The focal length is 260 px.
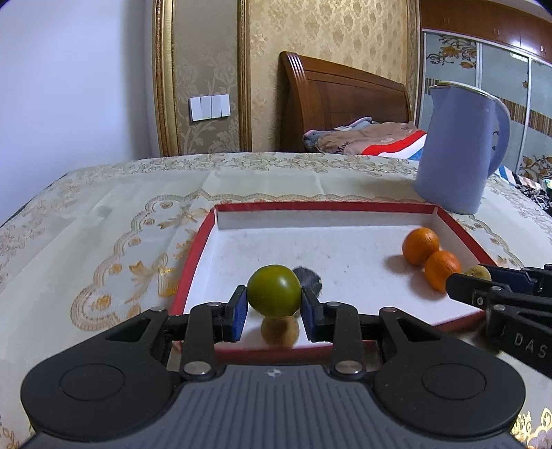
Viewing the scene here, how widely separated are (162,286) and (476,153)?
1.701 feet

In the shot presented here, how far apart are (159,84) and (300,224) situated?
2.424 ft

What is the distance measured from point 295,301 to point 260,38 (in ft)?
4.003

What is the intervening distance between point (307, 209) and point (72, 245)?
335 mm

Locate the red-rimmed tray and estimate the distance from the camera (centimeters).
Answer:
(345,206), 32.3 centimeters

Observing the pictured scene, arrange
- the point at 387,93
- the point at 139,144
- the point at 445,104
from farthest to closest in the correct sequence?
the point at 387,93
the point at 139,144
the point at 445,104

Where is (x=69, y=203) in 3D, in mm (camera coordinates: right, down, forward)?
(-418, -54, 405)

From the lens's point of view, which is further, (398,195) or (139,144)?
(139,144)

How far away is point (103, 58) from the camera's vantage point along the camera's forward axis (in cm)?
58.8

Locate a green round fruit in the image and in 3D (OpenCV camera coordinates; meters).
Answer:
(274, 291), at (0.001, 0.034, 0.139)

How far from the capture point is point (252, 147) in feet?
3.666

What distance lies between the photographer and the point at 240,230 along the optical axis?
0.323m

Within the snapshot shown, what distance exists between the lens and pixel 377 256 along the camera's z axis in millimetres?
281

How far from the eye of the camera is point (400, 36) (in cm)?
183.7

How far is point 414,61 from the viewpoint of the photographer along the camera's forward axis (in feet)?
7.085

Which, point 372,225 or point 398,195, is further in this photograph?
point 398,195

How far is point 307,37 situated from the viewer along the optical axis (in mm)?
1127

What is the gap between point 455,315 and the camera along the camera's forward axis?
200 millimetres

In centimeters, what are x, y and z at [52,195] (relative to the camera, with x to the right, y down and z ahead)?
(-52.9, -8.2, 44.6)
